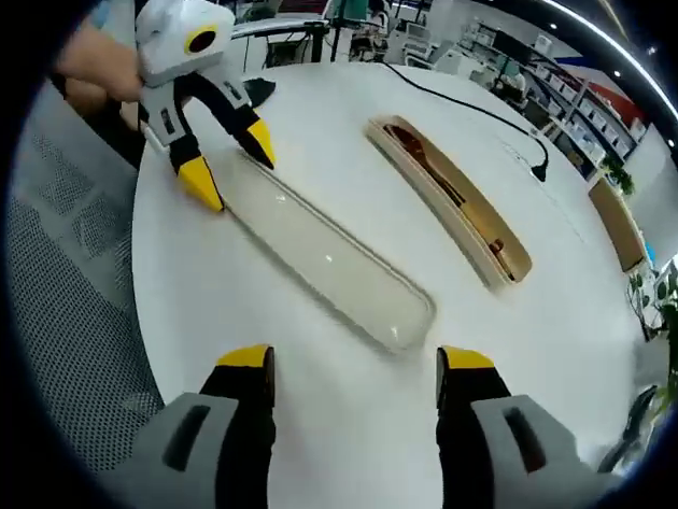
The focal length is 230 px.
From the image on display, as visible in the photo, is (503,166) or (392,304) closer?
(392,304)

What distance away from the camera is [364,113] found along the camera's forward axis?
281 mm

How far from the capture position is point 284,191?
187 millimetres

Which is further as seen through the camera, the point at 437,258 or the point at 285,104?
the point at 285,104

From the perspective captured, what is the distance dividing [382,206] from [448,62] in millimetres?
3740

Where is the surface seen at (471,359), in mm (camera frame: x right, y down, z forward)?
(60, 49, 83)

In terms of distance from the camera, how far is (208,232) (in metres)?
0.161

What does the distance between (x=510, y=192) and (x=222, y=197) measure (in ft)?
1.164

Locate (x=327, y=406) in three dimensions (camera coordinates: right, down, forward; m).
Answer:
(-0.008, 0.092, 0.115)

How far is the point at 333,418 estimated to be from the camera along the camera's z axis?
0.111 m

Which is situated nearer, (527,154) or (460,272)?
(460,272)

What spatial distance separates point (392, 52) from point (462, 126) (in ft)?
12.052

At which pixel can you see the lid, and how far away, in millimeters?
(323, 255), 163 millimeters

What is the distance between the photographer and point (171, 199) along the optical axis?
0.567 feet

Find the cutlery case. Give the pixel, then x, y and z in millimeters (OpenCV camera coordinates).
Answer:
[452, 201], at (98, -45, 175)

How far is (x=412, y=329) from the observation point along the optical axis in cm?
14.2

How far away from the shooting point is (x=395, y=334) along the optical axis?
140 mm

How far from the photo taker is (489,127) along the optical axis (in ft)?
1.189

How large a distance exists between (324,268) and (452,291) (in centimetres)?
10.1
